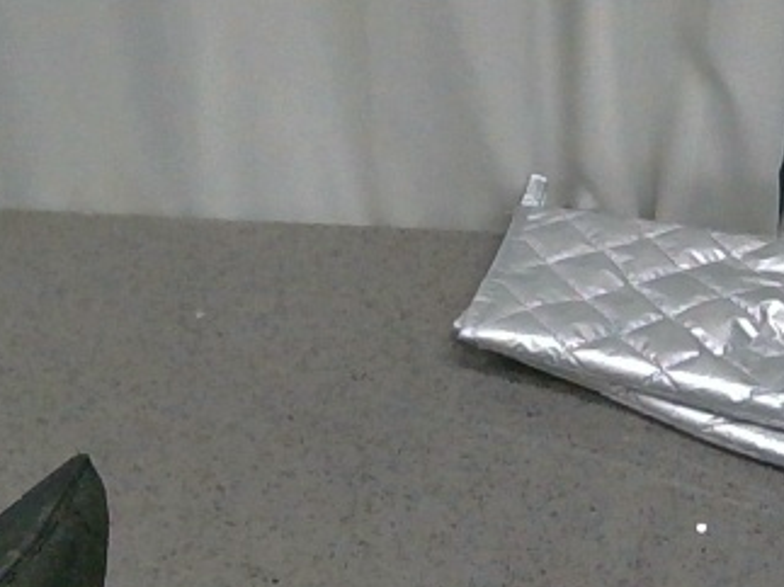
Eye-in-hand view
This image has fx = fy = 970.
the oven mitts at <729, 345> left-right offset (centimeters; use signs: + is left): -15.3
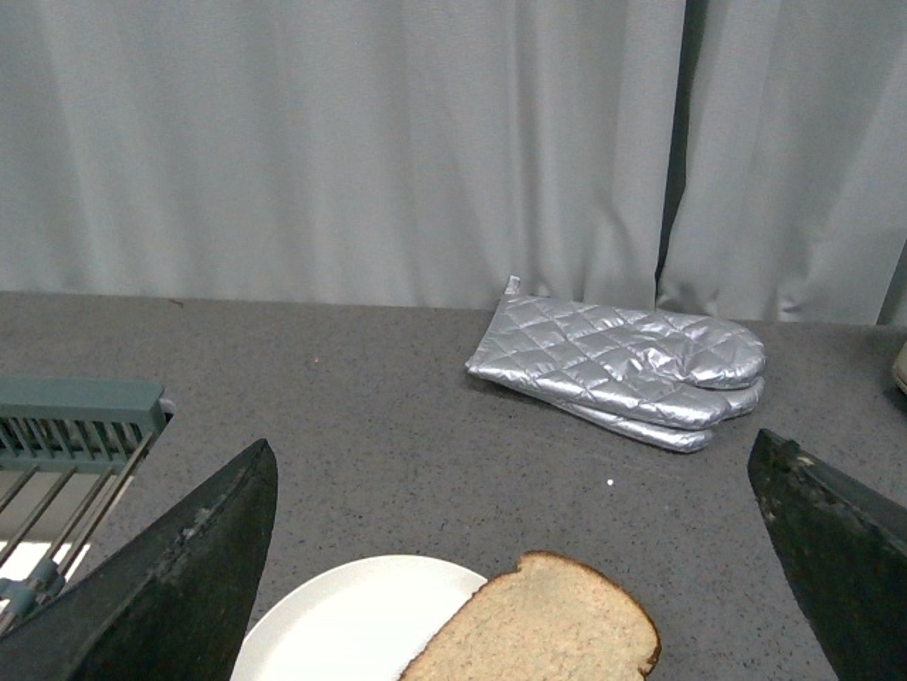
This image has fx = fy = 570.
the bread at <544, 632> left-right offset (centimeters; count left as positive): -4.0
